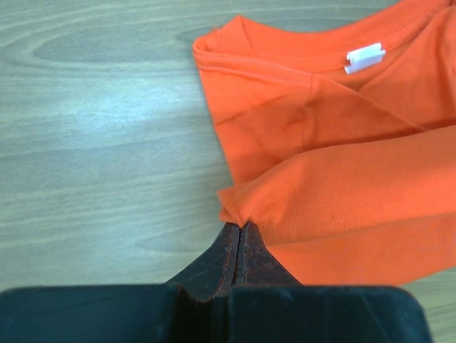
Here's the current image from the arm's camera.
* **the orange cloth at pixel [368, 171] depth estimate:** 6 in
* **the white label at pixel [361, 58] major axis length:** 1 in
